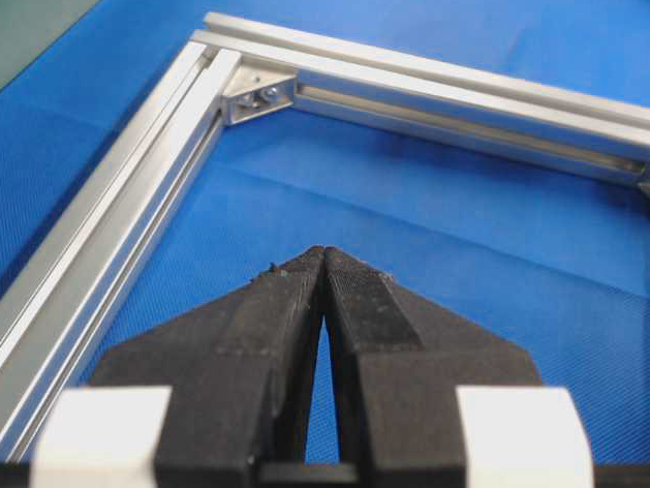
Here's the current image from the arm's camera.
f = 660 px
- Which is farther away in this picture, the surface at (89, 344) or the surface at (423, 181)? Answer in a sentence.
- The surface at (423, 181) is the farther one.
- How much distance separates the camera from the surface at (454, 93) (cm)? Roughly is fine. Answer in a sentence.
- I'd say 32 cm.
- How far into the scene is the surface at (550, 116), counting from the camera (cm)? Roughly is fine. Tell me briefly.
- Estimated at 32 cm.
- What's the depth to the surface at (16, 178) (cm)? Roughly is fine. Tell me briefly.
- Roughly 30 cm from the viewpoint.
- Less than 50 cm between the lens and the surface at (267, 255)?
- yes
